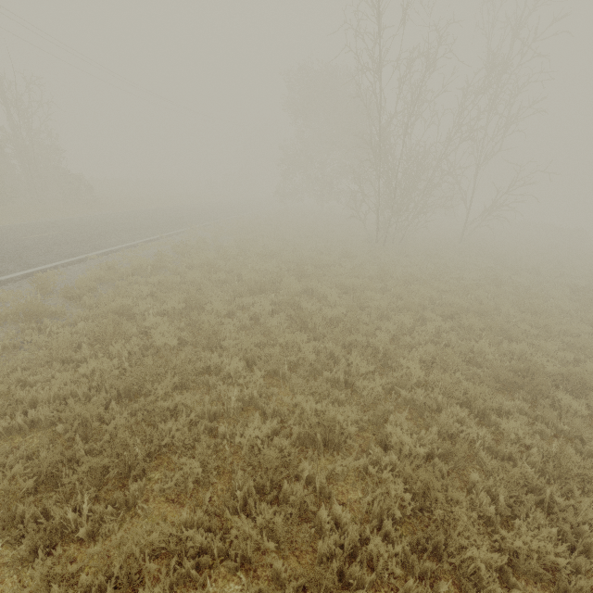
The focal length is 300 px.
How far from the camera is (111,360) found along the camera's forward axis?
18.9 ft

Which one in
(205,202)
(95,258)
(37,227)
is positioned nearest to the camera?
(95,258)

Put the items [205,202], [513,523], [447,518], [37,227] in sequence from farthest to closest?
[205,202], [37,227], [513,523], [447,518]

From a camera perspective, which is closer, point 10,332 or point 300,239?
point 10,332

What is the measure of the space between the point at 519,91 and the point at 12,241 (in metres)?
26.8

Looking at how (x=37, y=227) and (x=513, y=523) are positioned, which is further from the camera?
(x=37, y=227)

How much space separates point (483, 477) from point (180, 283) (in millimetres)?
9622

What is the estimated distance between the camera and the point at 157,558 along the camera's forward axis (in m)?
3.14

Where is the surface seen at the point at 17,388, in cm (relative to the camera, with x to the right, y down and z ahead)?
(-440, 145, 467)

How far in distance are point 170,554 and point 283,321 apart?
547cm

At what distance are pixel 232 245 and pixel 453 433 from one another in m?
12.9

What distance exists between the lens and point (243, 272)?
35.7 ft

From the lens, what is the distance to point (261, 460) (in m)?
3.72

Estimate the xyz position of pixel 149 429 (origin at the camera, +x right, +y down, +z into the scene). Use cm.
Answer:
(-202, 183, 407)

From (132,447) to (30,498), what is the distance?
105 cm

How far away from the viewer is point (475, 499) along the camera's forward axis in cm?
379

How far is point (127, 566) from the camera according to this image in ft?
9.41

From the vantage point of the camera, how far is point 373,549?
308 cm

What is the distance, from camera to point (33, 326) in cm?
650

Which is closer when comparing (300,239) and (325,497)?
(325,497)
